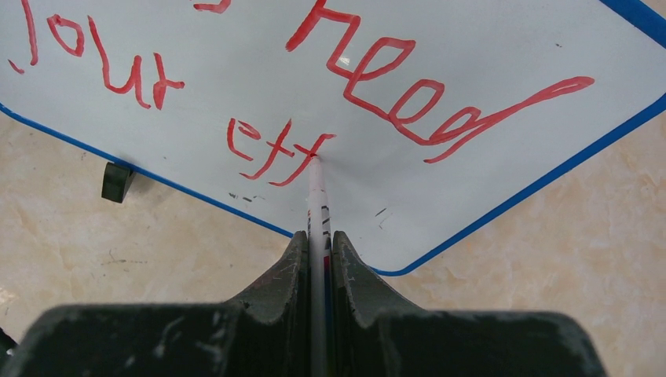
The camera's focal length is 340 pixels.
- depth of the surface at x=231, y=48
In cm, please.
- 15 centimetres
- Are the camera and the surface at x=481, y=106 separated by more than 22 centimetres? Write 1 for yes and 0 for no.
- 0
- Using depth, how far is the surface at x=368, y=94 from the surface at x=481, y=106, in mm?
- 48 millimetres
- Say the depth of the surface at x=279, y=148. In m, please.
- 0.19 metres
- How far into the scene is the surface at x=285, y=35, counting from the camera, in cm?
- 14 centimetres
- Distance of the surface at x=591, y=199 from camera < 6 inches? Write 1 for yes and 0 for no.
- 0
